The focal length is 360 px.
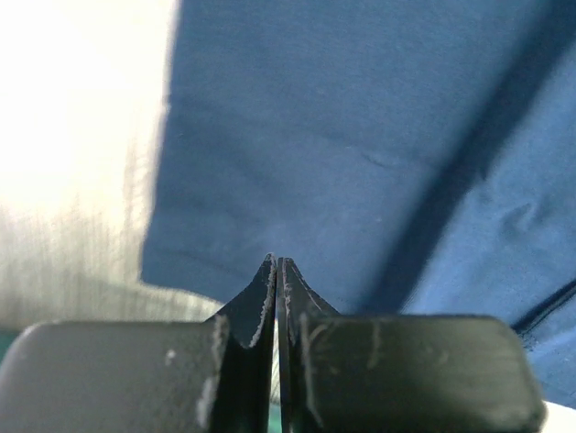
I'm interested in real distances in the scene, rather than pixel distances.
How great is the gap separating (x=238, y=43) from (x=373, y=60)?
0.170 feet

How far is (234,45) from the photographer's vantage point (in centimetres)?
13.7

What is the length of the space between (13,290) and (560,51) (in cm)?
28.9

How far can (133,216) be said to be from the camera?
0.178 metres

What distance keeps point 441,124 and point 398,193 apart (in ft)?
0.111

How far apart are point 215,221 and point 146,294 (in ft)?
0.218

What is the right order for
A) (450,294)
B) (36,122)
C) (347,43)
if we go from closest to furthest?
(347,43), (36,122), (450,294)

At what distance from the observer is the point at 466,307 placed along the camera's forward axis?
7.53 inches

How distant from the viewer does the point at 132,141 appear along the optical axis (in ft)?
0.522

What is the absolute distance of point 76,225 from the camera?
0.182 m

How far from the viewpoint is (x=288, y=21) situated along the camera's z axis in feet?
0.435

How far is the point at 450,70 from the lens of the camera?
0.449 ft

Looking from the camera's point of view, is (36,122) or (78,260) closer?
(36,122)

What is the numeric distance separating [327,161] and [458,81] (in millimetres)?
60

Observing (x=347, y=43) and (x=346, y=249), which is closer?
(x=347, y=43)

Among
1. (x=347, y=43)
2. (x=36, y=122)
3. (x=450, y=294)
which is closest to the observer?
(x=347, y=43)

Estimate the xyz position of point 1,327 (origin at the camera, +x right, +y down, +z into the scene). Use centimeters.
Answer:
(-17.8, 6.9, 22.1)

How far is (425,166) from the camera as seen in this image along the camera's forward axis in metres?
0.155

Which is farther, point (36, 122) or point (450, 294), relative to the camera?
point (450, 294)

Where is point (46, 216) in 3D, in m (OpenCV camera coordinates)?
(-0.123, 0.000, 0.181)

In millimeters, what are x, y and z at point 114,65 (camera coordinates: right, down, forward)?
(-70, -61, 144)

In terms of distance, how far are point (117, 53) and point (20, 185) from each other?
86mm

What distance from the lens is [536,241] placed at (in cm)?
16.9
